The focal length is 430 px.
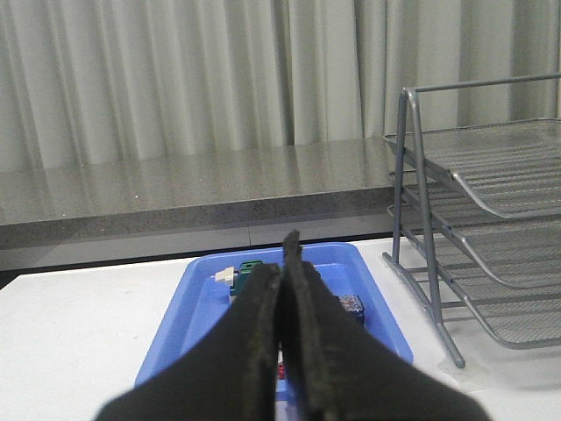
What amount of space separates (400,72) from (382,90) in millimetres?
73

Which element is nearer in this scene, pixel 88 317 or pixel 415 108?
pixel 415 108

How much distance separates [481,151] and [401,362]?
0.635 m

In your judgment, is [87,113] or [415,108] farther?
[87,113]

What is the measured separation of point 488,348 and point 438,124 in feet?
3.044

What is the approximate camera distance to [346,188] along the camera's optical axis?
73.6 cm

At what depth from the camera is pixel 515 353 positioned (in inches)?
17.10

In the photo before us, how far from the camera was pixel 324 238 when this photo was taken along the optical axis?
29.58 inches

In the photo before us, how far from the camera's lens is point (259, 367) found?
6.5cm

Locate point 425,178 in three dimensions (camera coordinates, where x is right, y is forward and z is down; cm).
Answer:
(15.4, 46.1, -1.5)

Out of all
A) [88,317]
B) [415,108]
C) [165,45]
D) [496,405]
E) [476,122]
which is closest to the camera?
[496,405]

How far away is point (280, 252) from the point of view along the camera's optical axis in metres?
0.660

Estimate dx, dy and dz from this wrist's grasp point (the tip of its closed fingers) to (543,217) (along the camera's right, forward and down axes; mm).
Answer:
(220, 249, -13)

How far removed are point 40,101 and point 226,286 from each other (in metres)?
0.900

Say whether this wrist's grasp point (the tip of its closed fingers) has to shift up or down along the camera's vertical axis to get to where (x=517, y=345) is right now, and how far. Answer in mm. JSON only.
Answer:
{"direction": "down", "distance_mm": 98}

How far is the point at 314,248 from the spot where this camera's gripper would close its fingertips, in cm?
55.1

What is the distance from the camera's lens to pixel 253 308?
0.283 ft

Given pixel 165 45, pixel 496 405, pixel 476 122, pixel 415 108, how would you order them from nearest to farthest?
pixel 496 405
pixel 415 108
pixel 165 45
pixel 476 122

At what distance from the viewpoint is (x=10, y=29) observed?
3.752 ft

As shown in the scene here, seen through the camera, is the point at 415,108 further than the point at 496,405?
Yes

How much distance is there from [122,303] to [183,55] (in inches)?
29.45

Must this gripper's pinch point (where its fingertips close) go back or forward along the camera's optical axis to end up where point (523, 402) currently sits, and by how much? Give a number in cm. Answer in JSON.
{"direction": "forward", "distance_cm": 26.0}

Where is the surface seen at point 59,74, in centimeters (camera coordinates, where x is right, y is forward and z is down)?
(-61.8, 121.5, -32.8)

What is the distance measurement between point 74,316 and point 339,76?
2.959ft

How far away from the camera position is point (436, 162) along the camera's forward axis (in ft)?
1.422

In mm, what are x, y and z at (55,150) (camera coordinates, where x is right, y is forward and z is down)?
(-640, 1237, -121)

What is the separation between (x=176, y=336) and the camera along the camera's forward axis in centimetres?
48.9
